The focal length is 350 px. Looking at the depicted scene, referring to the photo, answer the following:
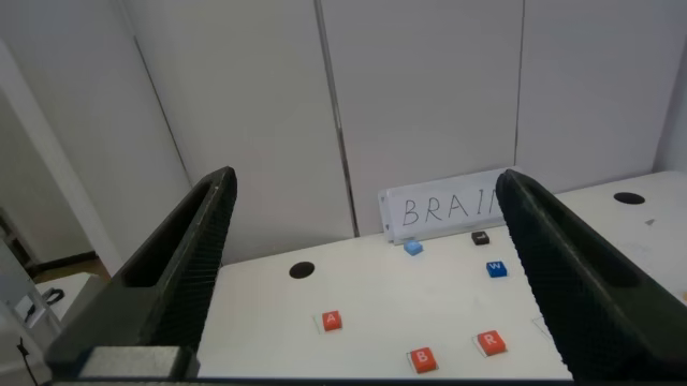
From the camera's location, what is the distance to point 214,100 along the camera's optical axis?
0.688 metres

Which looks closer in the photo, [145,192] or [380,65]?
[145,192]

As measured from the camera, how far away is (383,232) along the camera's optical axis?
33.92 inches

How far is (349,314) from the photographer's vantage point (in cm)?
64.4

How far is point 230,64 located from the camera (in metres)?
0.661

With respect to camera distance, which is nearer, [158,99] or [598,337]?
[598,337]

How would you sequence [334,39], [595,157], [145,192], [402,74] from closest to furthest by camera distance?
[145,192] → [334,39] → [402,74] → [595,157]

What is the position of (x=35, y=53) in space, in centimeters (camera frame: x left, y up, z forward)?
(36.0, 16.6, 41.1)

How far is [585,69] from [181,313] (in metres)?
0.947

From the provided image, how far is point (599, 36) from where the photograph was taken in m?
0.734

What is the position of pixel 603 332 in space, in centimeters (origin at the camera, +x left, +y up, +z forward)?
(-5.7, -3.0, 7.3)

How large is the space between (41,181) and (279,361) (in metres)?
2.391

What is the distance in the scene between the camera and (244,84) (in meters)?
0.680

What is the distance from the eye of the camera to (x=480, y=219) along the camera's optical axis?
811mm

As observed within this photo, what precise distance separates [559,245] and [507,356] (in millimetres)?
527

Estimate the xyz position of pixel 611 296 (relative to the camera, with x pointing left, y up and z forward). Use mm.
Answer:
(-59, -22, 73)

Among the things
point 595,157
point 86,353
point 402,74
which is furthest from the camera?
point 595,157

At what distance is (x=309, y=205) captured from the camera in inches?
31.91

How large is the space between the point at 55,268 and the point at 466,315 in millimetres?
2850

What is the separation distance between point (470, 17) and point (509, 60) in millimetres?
130

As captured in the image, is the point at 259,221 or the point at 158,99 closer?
the point at 158,99

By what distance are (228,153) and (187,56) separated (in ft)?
0.664

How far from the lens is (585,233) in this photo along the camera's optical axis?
0.290 feet
